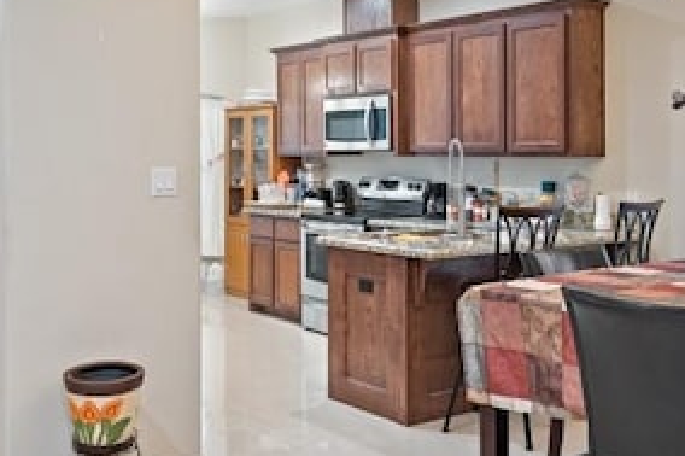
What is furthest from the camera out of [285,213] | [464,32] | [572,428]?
[285,213]

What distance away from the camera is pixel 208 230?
8729 mm

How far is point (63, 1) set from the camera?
120 inches

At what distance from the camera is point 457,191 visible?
20.7 ft

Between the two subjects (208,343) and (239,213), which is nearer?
(208,343)

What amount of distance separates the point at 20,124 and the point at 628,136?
376 centimetres

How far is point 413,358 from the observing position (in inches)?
171

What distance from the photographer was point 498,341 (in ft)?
9.18

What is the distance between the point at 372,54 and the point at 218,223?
9.69ft

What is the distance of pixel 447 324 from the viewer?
14.6 feet

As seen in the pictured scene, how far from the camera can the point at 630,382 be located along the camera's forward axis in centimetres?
232

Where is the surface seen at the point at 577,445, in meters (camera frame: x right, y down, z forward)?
(1.10, 1.03, 4.24)

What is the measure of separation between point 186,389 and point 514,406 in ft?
4.64

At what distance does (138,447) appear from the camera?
325cm

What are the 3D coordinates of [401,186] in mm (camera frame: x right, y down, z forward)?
(455, -341, 6786)

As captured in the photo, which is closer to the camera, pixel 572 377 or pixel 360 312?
pixel 572 377

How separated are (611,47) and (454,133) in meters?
1.16

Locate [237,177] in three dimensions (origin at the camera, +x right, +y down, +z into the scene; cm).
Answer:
(-107, -52, 826)

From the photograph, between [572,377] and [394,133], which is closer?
[572,377]

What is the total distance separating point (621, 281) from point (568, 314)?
25.0 inches

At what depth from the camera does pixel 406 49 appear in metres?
6.28

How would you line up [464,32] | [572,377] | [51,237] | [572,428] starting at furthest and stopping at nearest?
1. [464,32]
2. [572,428]
3. [51,237]
4. [572,377]

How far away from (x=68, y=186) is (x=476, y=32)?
3475 mm
